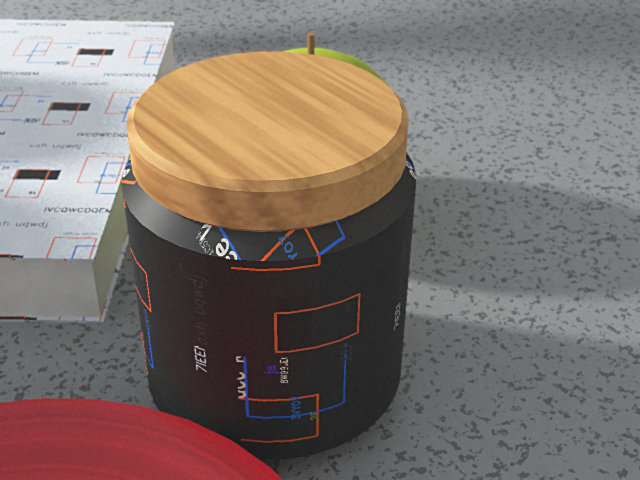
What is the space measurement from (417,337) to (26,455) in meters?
0.13

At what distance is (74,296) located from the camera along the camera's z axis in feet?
1.08

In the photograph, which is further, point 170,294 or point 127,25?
point 127,25

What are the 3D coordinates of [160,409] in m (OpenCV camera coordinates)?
(-0.048, 0.051, 0.290)

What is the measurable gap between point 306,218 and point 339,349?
0.144ft

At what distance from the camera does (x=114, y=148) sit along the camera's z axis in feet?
1.23

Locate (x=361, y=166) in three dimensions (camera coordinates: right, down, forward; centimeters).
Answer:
(1.0, -1.8, 23.4)

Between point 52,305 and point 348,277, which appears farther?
point 52,305

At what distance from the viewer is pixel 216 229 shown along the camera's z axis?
237 mm

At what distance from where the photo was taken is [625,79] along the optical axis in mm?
489

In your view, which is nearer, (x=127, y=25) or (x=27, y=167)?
(x=27, y=167)

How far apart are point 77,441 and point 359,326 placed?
0.09 meters

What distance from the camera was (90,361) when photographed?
0.32 m

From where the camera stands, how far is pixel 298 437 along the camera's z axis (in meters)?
0.27

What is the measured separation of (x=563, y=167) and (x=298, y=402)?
206 mm

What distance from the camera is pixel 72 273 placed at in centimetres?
32.3

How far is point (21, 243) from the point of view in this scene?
1.061ft
